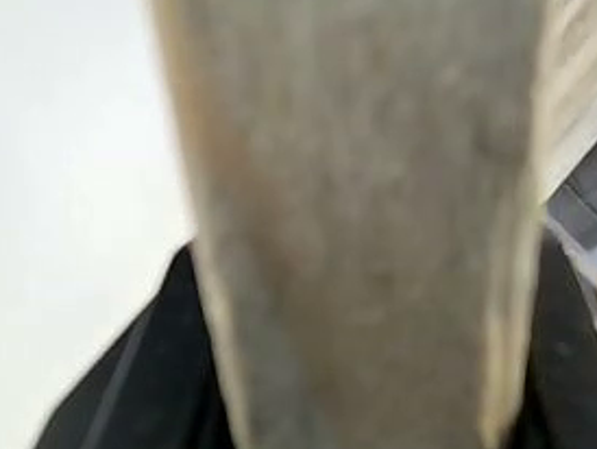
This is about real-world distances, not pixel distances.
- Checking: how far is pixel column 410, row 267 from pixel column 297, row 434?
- 0.7 inches.
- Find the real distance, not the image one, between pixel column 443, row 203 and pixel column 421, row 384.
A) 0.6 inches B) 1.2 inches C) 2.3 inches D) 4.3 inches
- A
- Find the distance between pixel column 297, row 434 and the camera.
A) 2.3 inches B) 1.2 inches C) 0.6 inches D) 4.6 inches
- A
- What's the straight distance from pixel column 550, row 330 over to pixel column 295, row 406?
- 1.0 inches.
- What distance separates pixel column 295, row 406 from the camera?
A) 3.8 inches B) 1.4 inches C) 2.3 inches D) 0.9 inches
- C
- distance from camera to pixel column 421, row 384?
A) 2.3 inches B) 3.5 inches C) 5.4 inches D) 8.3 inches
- A
